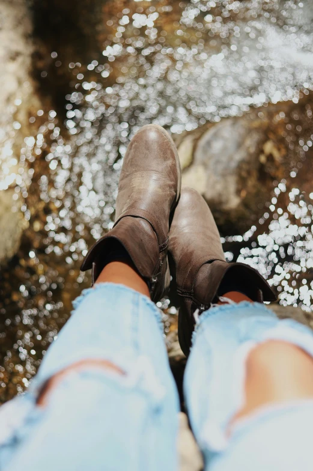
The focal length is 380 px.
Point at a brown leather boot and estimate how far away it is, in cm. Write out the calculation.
Pixel: (143, 209)
Edge pixels: (152, 298), (157, 125)
Size in pixels = sqrt((157 - 152)**2 + (298 - 125)**2) = 173 px
Actual size ~ 25.0 cm
Distance from the camera = focal length * actual size / size in pixels = 380 * 25.0 / 173 = 54.9 cm
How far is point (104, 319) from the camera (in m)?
0.35
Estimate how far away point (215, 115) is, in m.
0.66
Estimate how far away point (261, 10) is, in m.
0.69
